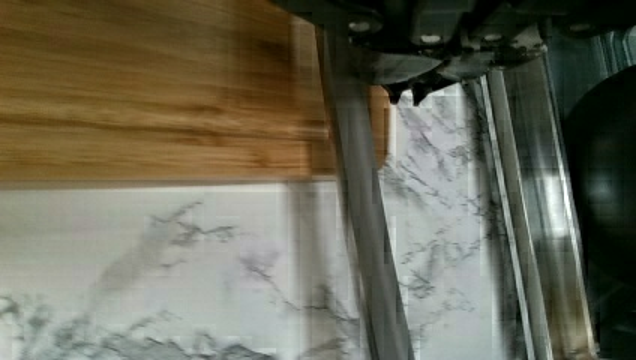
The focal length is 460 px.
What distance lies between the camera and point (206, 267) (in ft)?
0.561

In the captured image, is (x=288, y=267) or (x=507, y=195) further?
(x=507, y=195)

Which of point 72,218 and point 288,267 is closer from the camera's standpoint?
point 72,218

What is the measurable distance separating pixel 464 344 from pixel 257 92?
205 millimetres

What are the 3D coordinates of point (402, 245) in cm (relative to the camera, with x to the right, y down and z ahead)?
(4.3, 3.9, 25.6)

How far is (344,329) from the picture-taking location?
0.215 meters

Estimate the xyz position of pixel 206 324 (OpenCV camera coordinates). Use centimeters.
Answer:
(-4.3, 5.4, 16.8)

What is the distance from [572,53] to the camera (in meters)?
0.406

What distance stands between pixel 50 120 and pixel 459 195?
246 millimetres

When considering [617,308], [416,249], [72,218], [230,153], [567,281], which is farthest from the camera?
[617,308]

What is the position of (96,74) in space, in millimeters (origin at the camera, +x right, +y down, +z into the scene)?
(-67, -29, 135)

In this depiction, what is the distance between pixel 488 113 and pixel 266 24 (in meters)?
0.205

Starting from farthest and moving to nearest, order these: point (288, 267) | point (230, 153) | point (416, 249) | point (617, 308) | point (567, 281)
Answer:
point (617, 308) → point (567, 281) → point (416, 249) → point (288, 267) → point (230, 153)

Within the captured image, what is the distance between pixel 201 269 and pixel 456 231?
181mm

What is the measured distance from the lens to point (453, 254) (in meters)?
0.290

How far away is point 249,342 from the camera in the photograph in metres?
0.180

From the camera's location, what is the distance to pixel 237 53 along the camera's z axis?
6.75 inches

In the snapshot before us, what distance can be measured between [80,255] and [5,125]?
0.148ft

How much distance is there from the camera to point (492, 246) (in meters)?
0.326

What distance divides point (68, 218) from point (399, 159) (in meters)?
0.175

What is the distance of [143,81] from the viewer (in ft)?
0.475

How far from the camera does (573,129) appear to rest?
12.63 inches

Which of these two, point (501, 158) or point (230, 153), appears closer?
point (230, 153)
